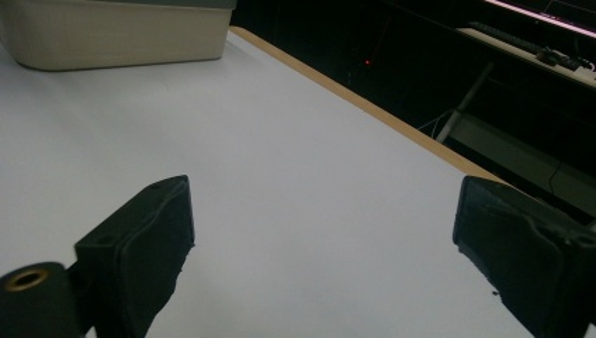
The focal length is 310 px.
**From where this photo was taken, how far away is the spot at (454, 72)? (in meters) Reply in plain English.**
The spot at (454, 72) has a depth from the camera of 1.535 meters.

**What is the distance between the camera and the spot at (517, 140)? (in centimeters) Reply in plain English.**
The distance between the lens and the spot at (517, 140) is 147.7 centimeters.

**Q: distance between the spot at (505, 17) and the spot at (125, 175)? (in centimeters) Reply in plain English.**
From the spot at (505, 17) to the spot at (125, 175) it is 162.7 centimeters.

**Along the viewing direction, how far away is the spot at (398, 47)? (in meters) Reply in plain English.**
Seen from the camera, the spot at (398, 47) lies at a depth of 1.774 meters.

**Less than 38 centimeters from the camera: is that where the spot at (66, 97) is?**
Yes

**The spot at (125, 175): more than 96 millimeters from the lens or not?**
Yes

